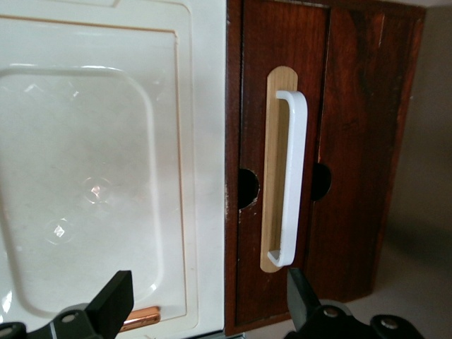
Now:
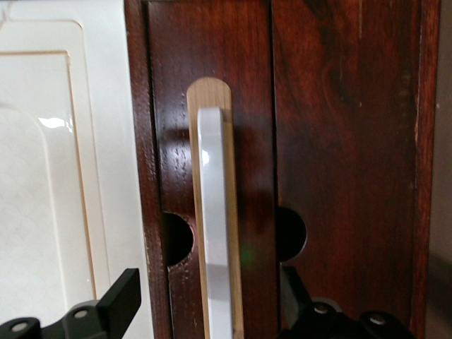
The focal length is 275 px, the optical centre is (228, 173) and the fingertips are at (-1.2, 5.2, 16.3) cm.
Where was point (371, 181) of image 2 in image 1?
[371, 146]
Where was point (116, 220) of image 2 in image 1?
[204, 175]
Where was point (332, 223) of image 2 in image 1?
[346, 174]
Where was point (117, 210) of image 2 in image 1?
[206, 167]
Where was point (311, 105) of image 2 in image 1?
[345, 92]
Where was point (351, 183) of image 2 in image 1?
[360, 147]
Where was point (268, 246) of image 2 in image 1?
[306, 191]
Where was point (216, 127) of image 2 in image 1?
[304, 108]
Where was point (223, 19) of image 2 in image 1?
[297, 21]
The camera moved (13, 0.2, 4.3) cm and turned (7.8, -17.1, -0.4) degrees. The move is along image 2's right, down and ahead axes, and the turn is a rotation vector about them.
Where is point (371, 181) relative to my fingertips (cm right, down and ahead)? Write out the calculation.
In image 1: (371, 146)
Lens distortion: small
Without the rotation = (371, 146) rotated by (-7.8, 17.1, 0.4) degrees = (498, 183)
Shift in x = 498 - 371 = 127 px
Pixels from centre = 498 - 228 = 270 px
Depth = (focal length · move right - pixels from centre · move ahead) / shift = (275 · 13 - 270 · 4.3) / 127 = (3575 - 1161) / 127 = 2414 / 127 = 19.0 cm
Right of the camera ≈ 10.0 cm
Down from the camera ≈ 0.5 cm
Offset = (right, down, depth) - fingertips = (10.0, 0.5, 19.0) - (-1.2, 5.2, 16.3) = (11.2, -4.7, 2.7) cm
Between the fingers? no
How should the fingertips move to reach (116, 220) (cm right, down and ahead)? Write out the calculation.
In image 1: (204, 175)
Lens distortion: small
Without the rotation = (204, 175) rotated by (-7.8, 17.1, 0.4) degrees = (287, 214)
Shift in x = 287 - 116 = 171 px
Pixels from centre = 287 - 228 = 59 px
Depth = (focal length · move right - pixels from centre · move ahead) / shift = (275 · 13 - 59 · 4.3) / 171 = (3575 - 253.7) / 171 = 3321.3 / 171 = 19.4 cm
Right of the camera = (x - centre x) · depth / focal length = (116 - 228) · 19.4 / 275 = -7.9 cm
Down from the camera = (y - centre y) · depth / focal length = (220 - 173) · 19.4 / 275 = 3.3 cm
Offset = (right, down, depth) - fingertips = (-7.9, 3.3, 19.4) - (-1.2, 5.2, 16.3) = (-6.7, -1.9, 3.1) cm
Between the fingers? no
